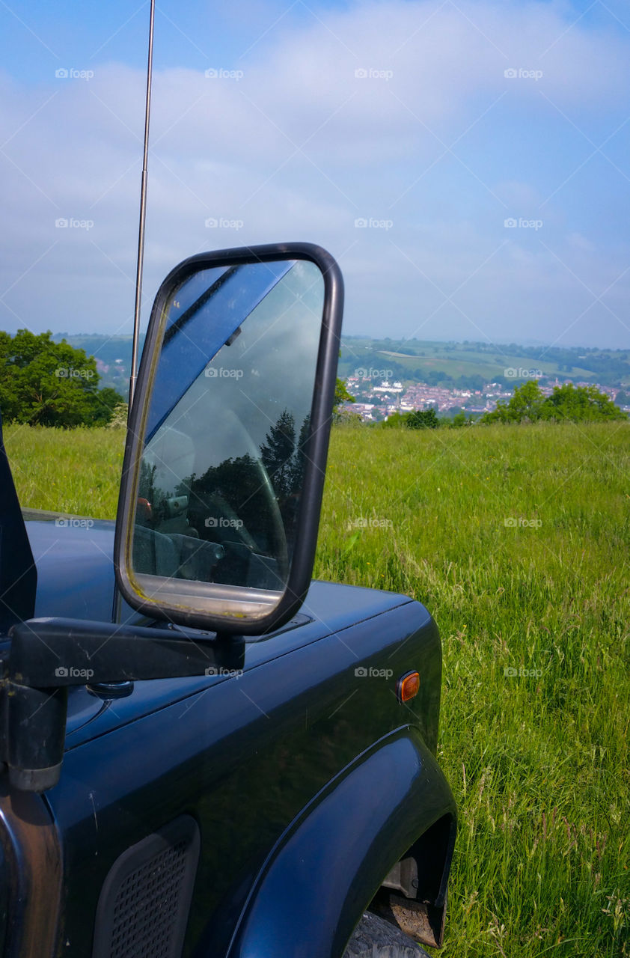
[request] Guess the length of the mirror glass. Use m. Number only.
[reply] 0.236
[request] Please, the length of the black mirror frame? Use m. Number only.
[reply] 0.238
